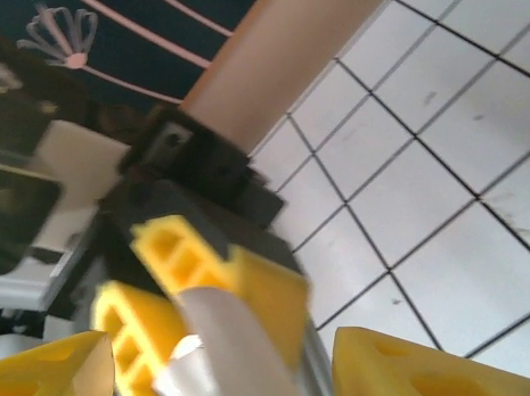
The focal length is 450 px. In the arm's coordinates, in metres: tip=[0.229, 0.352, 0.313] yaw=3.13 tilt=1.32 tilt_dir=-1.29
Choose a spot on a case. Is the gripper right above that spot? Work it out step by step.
Case: pixel (242, 359)
Where the gripper would land: (228, 354)
Error right in the image ≈ 0.002 m
Error up in the image ≈ -0.001 m
Image right, in the arm's axes = (cos(yaw), sin(yaw)) = (cos(3.13), sin(3.13)) = (-1.000, 0.012)
Image up, in the arm's axes = (-sin(yaw), cos(yaw)) = (-0.012, -1.000)
Move = error right × image right + error up × image up = 0.002 × (-1.000, 0.012) + (-0.001) × (-0.012, -1.000) = (-0.002, 0.001) m
New position = tip + move = (0.229, 0.352) + (-0.002, 0.001) = (0.227, 0.353) m
Distance to move = √((-0.002)² + 0.001²) = 0.002 m
Lined up (within 0.02 m)? 0.002 < 0.02, so yes
